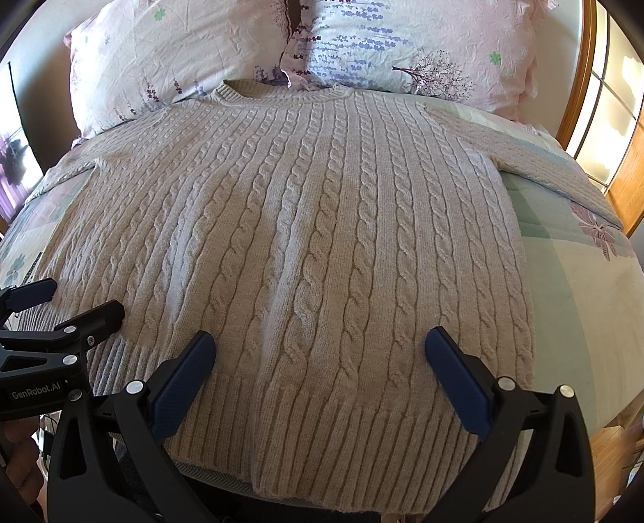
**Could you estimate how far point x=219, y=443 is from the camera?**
75 millimetres

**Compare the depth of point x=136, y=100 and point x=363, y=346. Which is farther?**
point x=136, y=100

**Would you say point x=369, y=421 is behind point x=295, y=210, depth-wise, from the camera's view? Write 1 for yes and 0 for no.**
0

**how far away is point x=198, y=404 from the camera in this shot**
84 millimetres

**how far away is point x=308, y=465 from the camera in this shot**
71 millimetres

